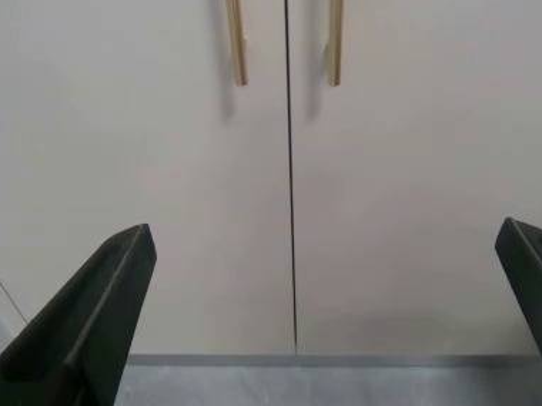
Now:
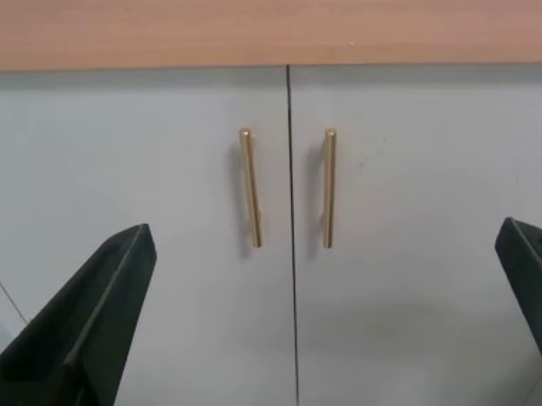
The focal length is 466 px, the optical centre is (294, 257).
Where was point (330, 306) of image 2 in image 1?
[334, 191]
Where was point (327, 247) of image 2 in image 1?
[333, 86]
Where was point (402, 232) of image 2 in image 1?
[429, 70]
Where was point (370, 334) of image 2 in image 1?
[383, 234]
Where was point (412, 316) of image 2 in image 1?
[436, 208]
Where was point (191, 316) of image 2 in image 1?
[162, 206]
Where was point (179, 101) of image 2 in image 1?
out of view
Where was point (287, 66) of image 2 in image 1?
out of view
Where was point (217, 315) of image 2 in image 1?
[194, 204]
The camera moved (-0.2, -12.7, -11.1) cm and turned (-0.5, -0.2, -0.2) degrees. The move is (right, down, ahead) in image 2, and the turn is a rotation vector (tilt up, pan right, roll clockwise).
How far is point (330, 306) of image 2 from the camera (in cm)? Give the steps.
Same point in image 1: (334, 191)
Lens distortion: small
With the camera's turn undone = (334, 191) rotated by (0.5, 0.2, 0.2) degrees = (336, 187)
Parallax in y = 187 - 306 = -119 px
Pixels from centre = 187 - 257 = -70 px
Depth = (focal length * move down - pixels from centre * move ahead) / parallax = (466 * (-12.7) - (-70) * (-11.1)) / (-119) = (-5918.2 - 777) / (-119) = -6695.2 / (-119) = 56.3 cm
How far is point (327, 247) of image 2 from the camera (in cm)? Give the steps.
Same point in image 1: (333, 86)
Lens distortion: small
With the camera's turn undone = (333, 86) rotated by (0.5, 0.2, 0.2) degrees = (335, 81)
Parallax in y = 81 - 247 = -166 px
Pixels from centre = 81 - 257 = -176 px
Depth = (focal length * move down - pixels from centre * move ahead) / parallax = (466 * (-12.7) - (-176) * (-11.1)) / (-166) = (-5918.2 - 1953.6) / (-166) = -7871.8 / (-166) = 47.4 cm
